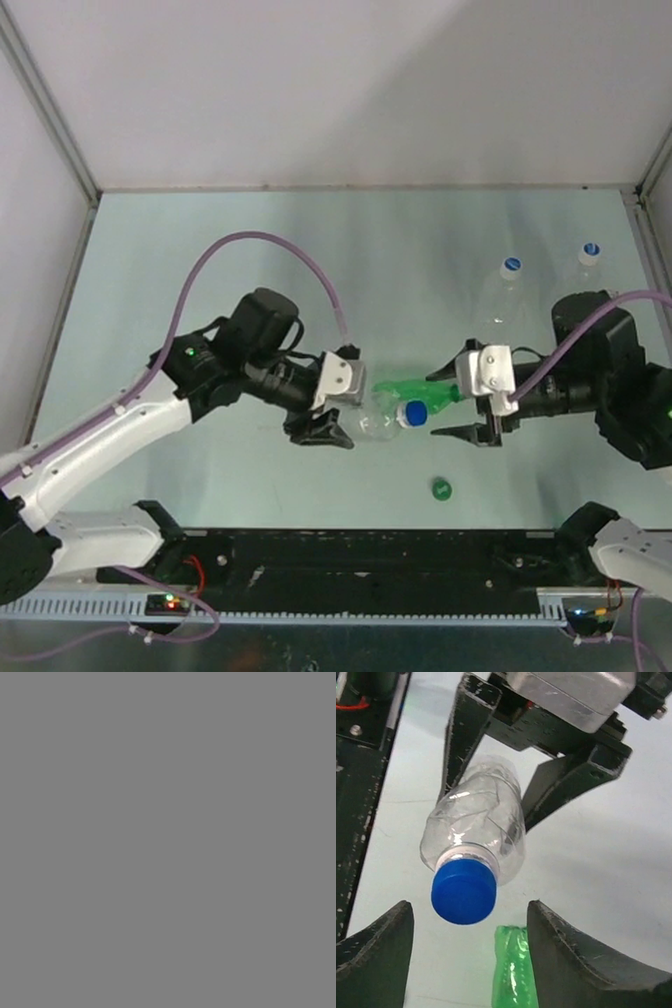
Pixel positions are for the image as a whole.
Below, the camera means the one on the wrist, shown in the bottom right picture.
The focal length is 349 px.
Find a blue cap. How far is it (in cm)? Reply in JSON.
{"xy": [463, 891], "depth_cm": 15.1}
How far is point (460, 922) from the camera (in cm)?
15.8
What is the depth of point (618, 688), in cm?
12.1
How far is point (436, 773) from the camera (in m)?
0.50
